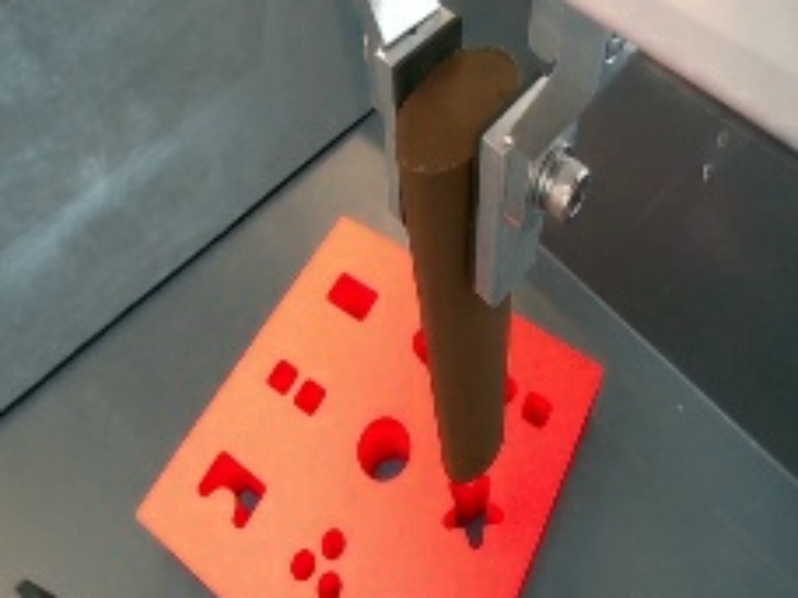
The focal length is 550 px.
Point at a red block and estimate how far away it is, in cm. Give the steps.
Location: (313, 498)
Edge pixels: (217, 396), (521, 583)
Size in pixels = sqrt((521 - 217)**2 + (583 - 396)**2) = 357 px
Physical size ~ 22.7 cm
Distance = focal length * physical size / size in pixels = 550 * 22.7 / 357 = 35.0 cm
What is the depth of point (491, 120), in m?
0.119
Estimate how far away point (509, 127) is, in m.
0.111
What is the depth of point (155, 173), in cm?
48.6
